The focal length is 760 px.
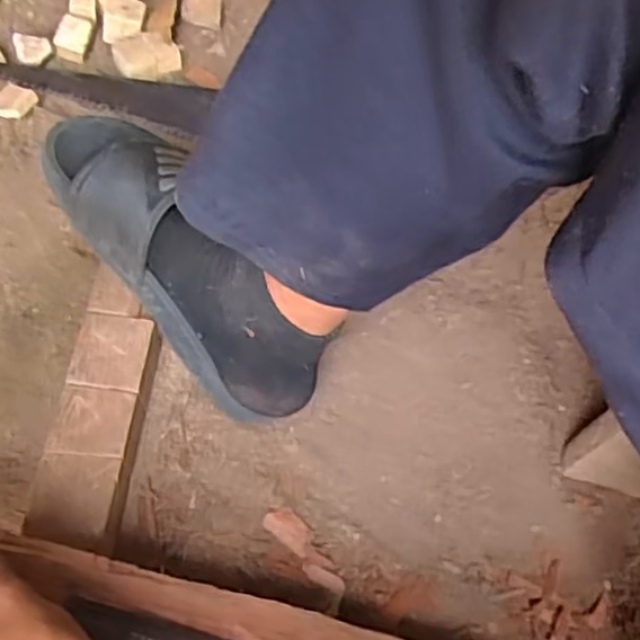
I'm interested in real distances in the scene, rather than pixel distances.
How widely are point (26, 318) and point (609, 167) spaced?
483 millimetres

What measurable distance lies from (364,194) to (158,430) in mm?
299

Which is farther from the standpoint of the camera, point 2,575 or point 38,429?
point 38,429

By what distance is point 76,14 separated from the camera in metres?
0.75

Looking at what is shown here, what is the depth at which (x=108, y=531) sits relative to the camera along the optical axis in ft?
1.54

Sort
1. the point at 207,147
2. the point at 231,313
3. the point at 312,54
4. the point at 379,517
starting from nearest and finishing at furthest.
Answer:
the point at 312,54 < the point at 207,147 < the point at 231,313 < the point at 379,517

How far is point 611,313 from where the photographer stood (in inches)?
9.37

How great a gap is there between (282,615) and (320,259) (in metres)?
0.19

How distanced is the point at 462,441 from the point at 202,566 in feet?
0.69

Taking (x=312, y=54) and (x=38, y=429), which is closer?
(x=312, y=54)

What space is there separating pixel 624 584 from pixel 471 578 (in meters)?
0.11

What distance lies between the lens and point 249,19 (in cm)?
81.6

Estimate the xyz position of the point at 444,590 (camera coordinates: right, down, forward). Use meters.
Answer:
(0.082, 0.178, 0.503)

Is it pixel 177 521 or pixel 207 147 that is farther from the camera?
pixel 177 521

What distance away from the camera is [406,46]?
0.804 feet

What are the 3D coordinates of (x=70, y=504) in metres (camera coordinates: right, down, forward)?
(-0.153, 0.113, 0.467)

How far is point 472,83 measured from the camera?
240 millimetres

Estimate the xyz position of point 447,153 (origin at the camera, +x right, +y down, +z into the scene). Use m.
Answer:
(0.045, -0.058, 0.268)

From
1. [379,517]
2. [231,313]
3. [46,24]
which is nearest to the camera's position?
[231,313]

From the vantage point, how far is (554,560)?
52.3 centimetres

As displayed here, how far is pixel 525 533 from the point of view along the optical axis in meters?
0.53

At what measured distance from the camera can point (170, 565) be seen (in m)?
0.48

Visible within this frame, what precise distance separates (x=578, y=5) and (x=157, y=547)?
0.40 m
